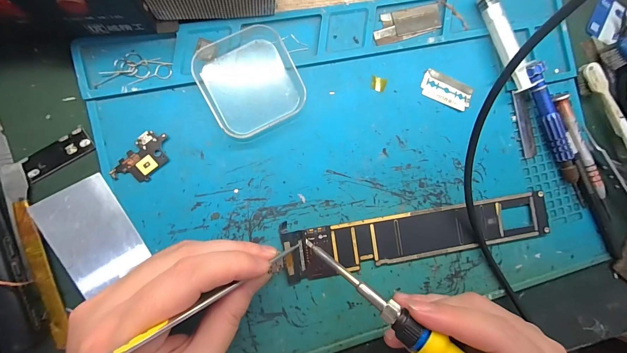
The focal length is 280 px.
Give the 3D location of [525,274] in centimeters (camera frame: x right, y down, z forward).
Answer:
(17.2, 8.0, 23.0)

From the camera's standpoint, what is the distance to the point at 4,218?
0.569ft

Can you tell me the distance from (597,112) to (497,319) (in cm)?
21.7

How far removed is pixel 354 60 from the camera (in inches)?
8.51

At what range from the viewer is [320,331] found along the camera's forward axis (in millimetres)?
204

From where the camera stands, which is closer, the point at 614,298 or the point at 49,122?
the point at 49,122

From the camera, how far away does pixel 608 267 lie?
245 mm

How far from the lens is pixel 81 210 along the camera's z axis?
0.181 meters

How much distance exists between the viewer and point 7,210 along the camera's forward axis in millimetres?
175

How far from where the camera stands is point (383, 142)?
0.717ft

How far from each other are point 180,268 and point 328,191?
11.0cm

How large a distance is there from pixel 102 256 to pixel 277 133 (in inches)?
5.47

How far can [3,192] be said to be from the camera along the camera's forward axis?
6.93 inches

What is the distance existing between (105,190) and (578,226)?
1.208ft

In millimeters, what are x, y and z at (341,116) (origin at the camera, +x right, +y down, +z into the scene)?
(21, -45, 214)

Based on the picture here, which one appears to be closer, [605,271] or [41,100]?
[41,100]

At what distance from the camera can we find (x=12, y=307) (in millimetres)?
169

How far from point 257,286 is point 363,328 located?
3.71 inches

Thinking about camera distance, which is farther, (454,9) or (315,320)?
(454,9)

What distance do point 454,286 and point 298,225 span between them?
0.437 feet

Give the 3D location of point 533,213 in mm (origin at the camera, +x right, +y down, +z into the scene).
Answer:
(180, 30, 231)
